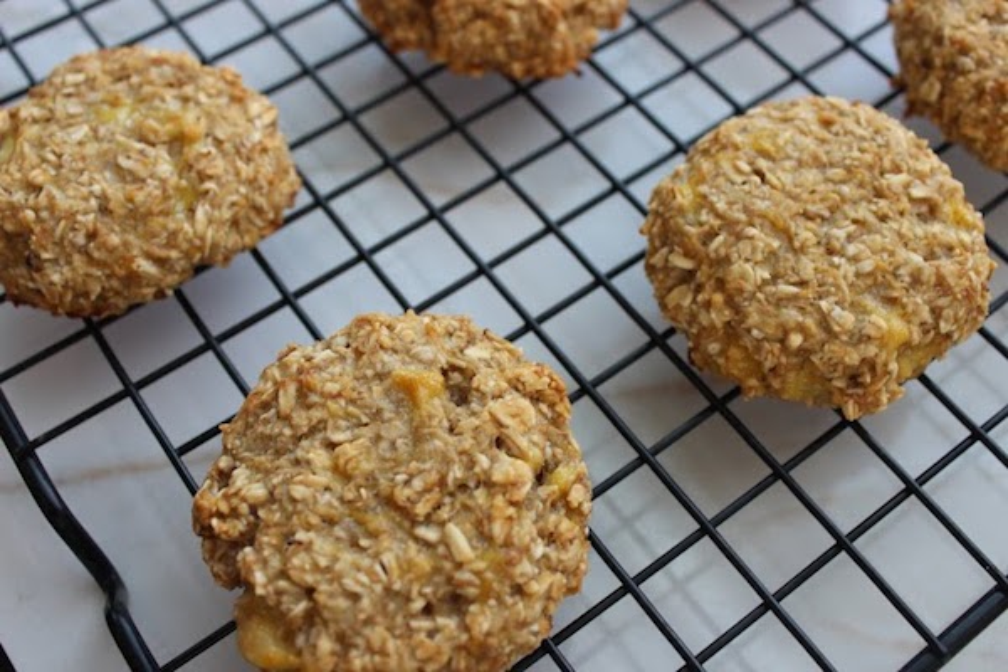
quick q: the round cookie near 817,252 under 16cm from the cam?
nope
